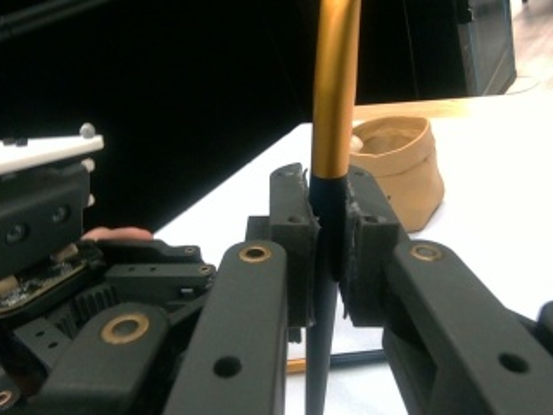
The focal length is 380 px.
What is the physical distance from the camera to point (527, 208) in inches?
10.78

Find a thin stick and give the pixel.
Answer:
(334, 104)

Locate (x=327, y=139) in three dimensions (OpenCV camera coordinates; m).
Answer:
(0.012, -0.016, 0.086)

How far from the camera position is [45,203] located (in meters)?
0.16

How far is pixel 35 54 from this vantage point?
89.2 centimetres

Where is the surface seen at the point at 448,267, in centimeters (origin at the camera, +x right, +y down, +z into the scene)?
(3.2, 1.1, 6.9)

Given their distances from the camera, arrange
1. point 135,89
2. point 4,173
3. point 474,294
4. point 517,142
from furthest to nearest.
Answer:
point 135,89
point 517,142
point 4,173
point 474,294

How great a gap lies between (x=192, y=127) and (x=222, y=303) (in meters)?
1.14

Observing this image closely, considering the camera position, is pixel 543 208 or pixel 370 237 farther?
pixel 543 208

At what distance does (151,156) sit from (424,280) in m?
1.10

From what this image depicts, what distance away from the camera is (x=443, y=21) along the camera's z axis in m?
1.29

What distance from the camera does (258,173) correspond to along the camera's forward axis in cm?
52.8

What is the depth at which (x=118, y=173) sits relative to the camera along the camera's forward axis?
1044 millimetres

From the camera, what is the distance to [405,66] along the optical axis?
133.1cm

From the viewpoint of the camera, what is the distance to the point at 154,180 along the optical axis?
43.30 inches

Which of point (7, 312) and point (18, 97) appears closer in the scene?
point (7, 312)

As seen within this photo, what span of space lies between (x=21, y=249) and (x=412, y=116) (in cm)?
27.3

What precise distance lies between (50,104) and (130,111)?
0.606 ft
